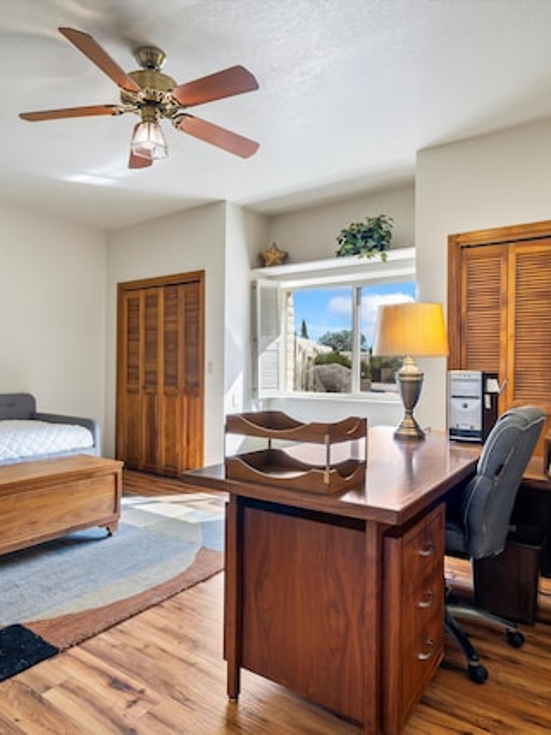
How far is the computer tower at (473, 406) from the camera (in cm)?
261.1
